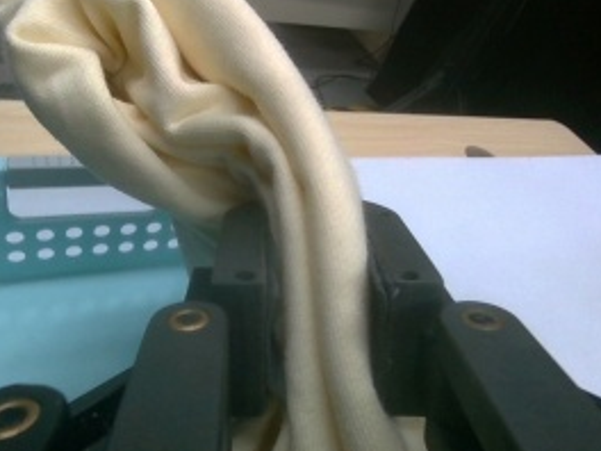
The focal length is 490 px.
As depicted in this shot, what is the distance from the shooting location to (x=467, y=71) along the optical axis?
5.146 feet

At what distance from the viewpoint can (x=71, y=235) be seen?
26.2cm

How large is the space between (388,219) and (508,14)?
1582 mm

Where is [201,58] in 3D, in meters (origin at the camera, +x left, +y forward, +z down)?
(0.019, 0.091, -0.032)

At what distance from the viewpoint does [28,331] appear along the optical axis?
9.90 inches

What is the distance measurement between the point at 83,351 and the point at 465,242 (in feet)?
1.089

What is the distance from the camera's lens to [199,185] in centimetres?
10.0

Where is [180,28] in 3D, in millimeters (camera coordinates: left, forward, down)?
(23, 91, -37)

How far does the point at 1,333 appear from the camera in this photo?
9.64 inches

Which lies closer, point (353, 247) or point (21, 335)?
point (353, 247)

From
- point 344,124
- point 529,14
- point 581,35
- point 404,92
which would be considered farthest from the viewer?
point 404,92

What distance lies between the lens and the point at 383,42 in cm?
186.3

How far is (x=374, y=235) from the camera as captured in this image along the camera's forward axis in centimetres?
9.1

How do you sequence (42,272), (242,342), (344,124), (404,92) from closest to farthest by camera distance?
1. (242,342)
2. (42,272)
3. (344,124)
4. (404,92)

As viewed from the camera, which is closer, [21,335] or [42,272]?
[21,335]

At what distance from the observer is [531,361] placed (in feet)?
0.212

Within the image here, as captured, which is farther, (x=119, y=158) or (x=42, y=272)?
(x=42, y=272)

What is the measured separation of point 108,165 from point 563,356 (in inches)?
15.89

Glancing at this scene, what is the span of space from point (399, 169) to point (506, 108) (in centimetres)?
116.3

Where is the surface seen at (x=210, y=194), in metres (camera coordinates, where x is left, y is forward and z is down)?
(0.019, 0.101, -0.006)

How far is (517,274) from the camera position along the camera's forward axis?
1.478ft

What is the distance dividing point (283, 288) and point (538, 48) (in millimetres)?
1558

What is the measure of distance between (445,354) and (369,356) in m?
0.016
